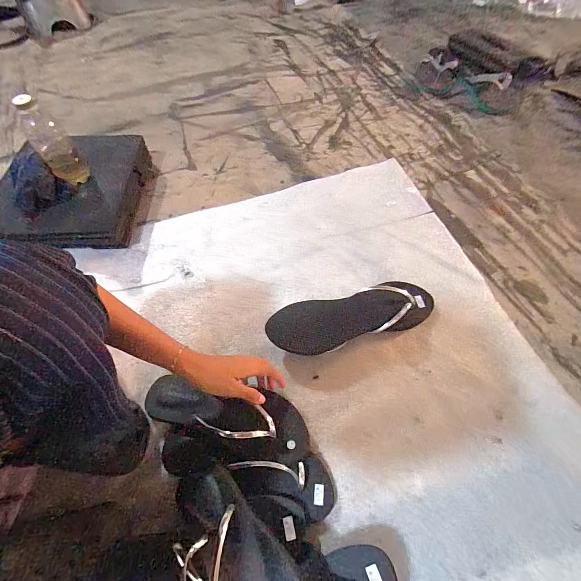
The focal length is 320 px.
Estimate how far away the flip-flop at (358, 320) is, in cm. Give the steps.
Edges: (268, 338), (434, 301)
Actual span ≈ 29.8 cm
Apparent span = √((434 − 268)² + (338 − 301)²) = 170 px
Depth = focal length × actual span / apparent span = 320 × 29.8 / 170 = 56.1 cm
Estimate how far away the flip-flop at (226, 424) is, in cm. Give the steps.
Edges: (145, 410), (310, 437)
Actual span ≈ 24.2 cm
Apparent span = √((310 − 145)² + (437 − 410)²) = 167 px
Depth = focal length × actual span / apparent span = 320 × 24.2 / 167 = 46.4 cm
